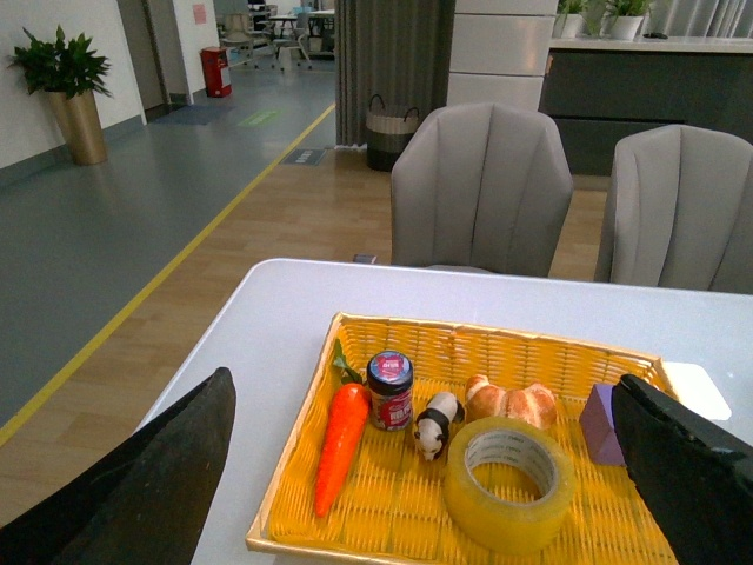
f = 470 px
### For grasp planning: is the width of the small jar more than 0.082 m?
no

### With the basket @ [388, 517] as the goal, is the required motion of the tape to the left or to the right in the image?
left

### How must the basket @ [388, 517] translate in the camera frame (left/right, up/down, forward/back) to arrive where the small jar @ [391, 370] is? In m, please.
right by 0.004 m, up by 0.126 m and forward by 0.044 m

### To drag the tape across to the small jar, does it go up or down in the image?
up

